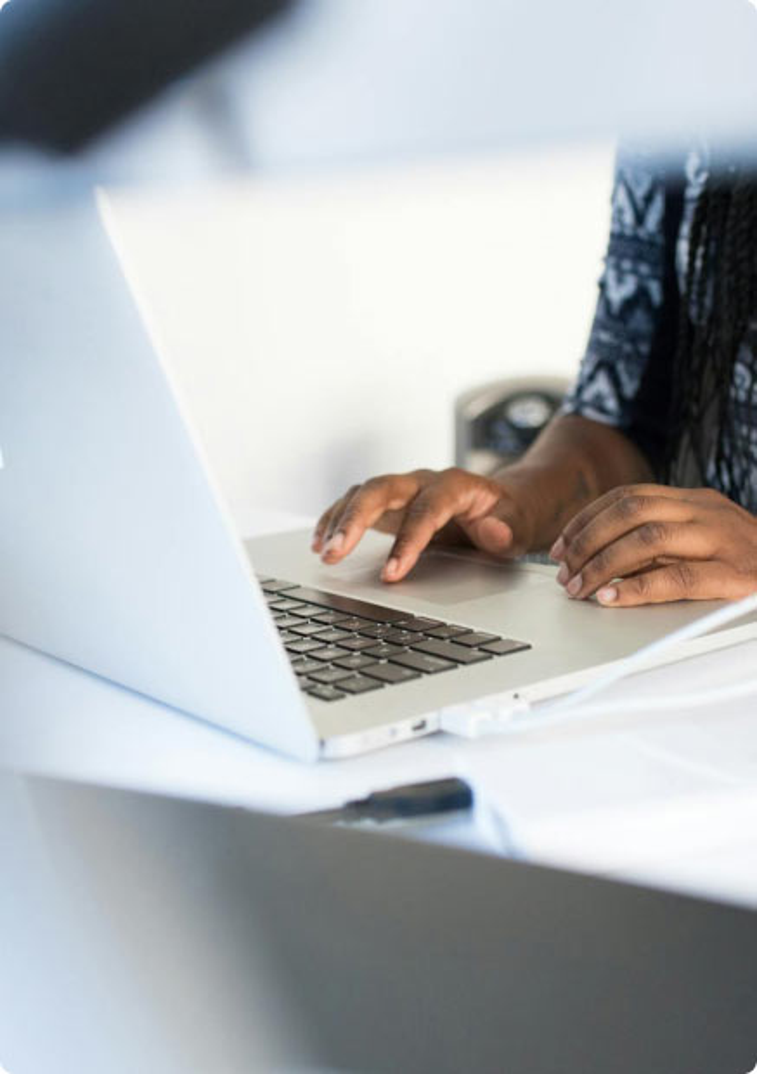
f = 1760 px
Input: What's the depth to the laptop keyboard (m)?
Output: 0.797 m.
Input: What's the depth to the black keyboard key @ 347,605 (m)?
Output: 0.859 m.
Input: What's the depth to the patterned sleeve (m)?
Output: 1.247 m.
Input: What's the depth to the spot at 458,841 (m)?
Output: 0.671 m.
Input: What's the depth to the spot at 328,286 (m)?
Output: 1.771 m.
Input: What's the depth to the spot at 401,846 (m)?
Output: 0.668 m.
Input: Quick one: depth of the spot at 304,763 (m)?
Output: 0.710 m.
